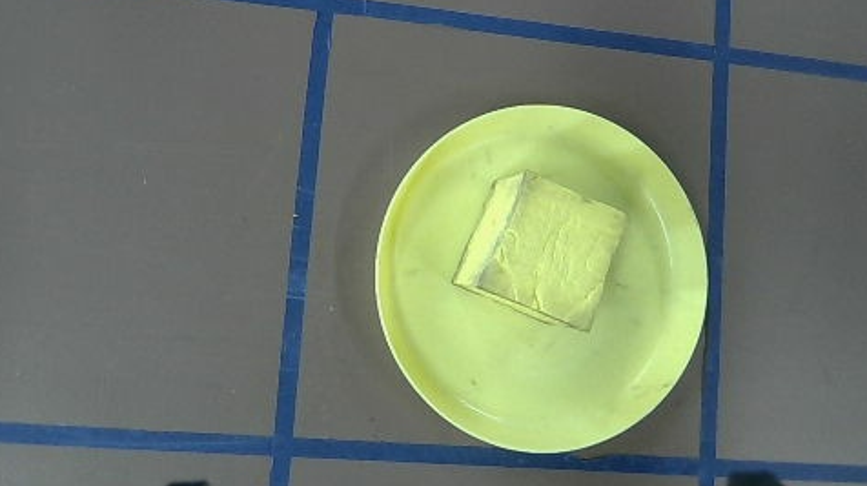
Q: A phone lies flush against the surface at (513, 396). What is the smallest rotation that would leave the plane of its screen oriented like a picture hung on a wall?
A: 85°
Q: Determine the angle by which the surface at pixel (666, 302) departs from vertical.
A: 68°
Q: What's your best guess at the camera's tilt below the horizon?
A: 78°
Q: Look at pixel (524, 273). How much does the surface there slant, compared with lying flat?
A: 1°
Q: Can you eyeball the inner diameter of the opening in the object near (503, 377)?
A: 0.174 m
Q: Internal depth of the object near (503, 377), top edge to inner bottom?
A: 0.013 m
